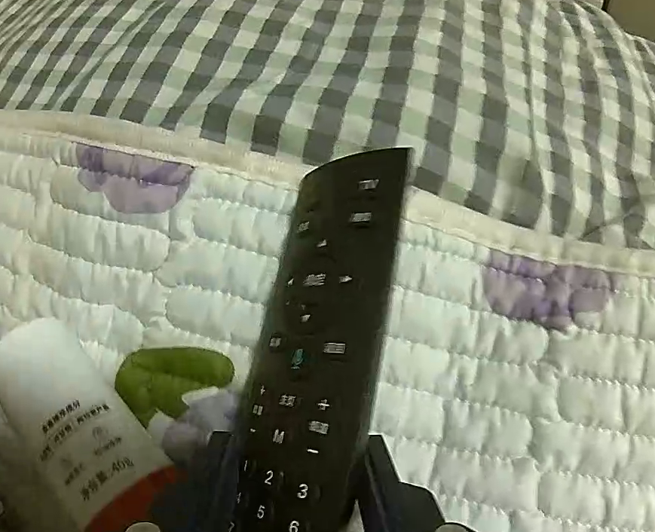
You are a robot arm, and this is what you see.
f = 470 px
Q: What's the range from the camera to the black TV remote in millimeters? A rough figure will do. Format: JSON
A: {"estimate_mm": 106}
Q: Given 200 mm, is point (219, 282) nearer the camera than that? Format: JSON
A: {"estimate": true}
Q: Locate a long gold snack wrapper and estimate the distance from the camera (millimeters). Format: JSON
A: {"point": null, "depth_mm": null}
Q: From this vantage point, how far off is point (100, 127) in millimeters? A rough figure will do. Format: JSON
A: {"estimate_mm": 148}
